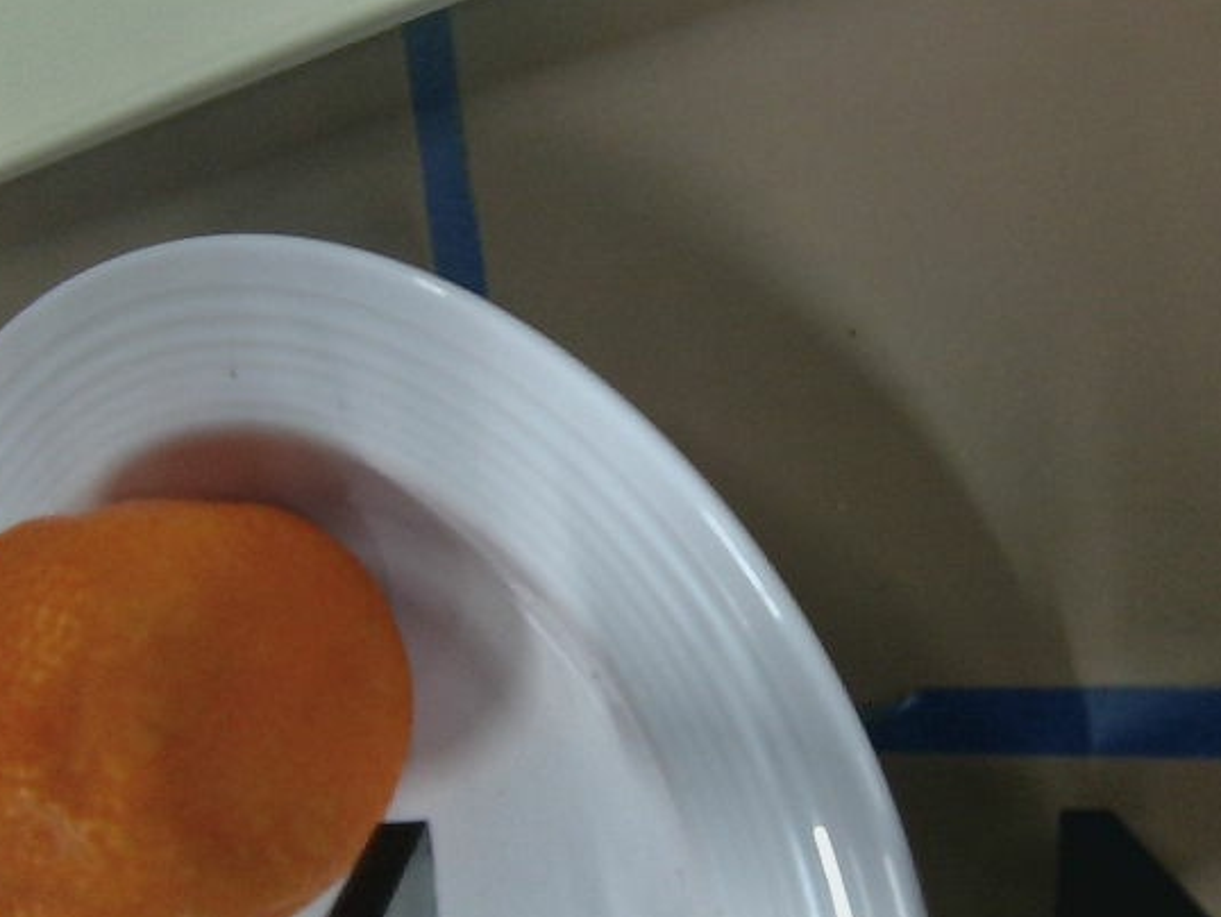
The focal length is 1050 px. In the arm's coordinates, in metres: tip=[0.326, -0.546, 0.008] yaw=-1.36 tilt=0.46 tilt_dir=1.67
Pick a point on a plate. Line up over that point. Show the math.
Plate: at (643, 777)
Going straight down, the gripper lands at: (740, 847)
Offset right in the image ~ -0.013 m
Offset up in the image ~ 0.012 m
Image right, in the arm's axes = (cos(yaw), sin(yaw)) = (cos(-1.36), sin(-1.36)) = (0.209, -0.978)
Image up, in the arm's axes = (-sin(yaw), cos(yaw)) = (0.978, 0.209)
Move = offset right * image right + offset up * image up = -0.013 * (0.209, -0.978) + 0.012 * (0.978, 0.209) = (0.009, 0.015) m
Goal = tip + move = (0.326, -0.546) + (0.009, 0.015) = (0.335, -0.531) m
Length of the move = sqrt(0.009**2 + 0.015**2) = 0.017 m
Lined up to begin with (within 0.02 m)? 0.017 < 0.02, so yes
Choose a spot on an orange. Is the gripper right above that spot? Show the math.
Orange: at (173, 688)
Going straight down, the gripper lands at: (740, 847)
Offset right in the image ~ -0.063 m
Offset up in the image ~ 0.030 m
Image right, in the arm's axes = (cos(yaw), sin(yaw)) = (cos(-1.36), sin(-1.36)) = (0.209, -0.978)
Image up, in the arm's axes = (-sin(yaw), cos(yaw)) = (0.978, 0.209)
Move = offset right * image right + offset up * image up = -0.063 * (0.209, -0.978) + 0.030 * (0.978, 0.209) = (0.016, 0.068) m
Goal = tip + move = (0.326, -0.546) + (0.016, 0.068) = (0.342, -0.478) m
Length of the move = sqrt(0.016**2 + 0.068**2) = 0.070 m
Lined up (within 0.02 m)? 0.070 >= 0.02, so no
